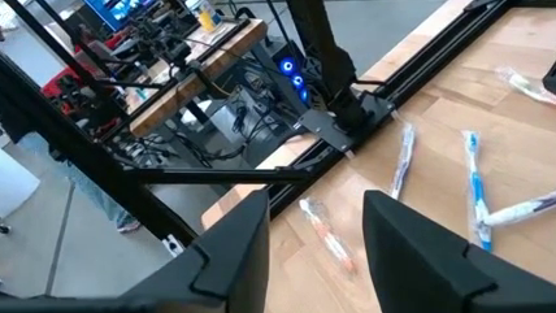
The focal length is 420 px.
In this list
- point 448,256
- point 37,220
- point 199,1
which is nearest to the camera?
point 448,256

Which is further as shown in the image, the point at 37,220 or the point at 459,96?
the point at 37,220

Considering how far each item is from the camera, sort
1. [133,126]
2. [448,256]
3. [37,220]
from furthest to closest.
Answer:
[37,220] > [133,126] > [448,256]

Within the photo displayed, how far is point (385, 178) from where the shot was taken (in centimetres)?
64.2

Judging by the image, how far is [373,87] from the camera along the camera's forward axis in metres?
0.850

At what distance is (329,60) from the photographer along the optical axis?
654 millimetres

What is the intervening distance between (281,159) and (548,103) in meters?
0.478

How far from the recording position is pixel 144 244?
2.882 meters

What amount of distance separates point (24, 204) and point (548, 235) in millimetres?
6192

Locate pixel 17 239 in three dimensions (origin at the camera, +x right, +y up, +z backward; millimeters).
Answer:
(-2928, -931, -4783)

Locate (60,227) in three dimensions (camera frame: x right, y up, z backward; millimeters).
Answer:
(-2143, -700, -4192)

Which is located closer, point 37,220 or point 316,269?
point 316,269

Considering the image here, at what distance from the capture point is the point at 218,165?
2.448 m

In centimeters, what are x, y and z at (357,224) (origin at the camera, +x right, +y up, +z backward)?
(11.4, -9.6, -60.7)

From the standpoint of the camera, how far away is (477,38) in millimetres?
755

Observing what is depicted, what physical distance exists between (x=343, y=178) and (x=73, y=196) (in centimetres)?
466.7

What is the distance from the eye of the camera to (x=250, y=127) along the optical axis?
9.196ft

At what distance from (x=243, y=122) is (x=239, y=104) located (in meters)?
0.268

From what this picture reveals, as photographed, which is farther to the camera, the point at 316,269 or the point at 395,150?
the point at 395,150

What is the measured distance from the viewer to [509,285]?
0.062 metres

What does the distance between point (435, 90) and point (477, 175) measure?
23.8 cm

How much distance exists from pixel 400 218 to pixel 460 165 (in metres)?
0.530

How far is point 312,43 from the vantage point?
0.625 meters
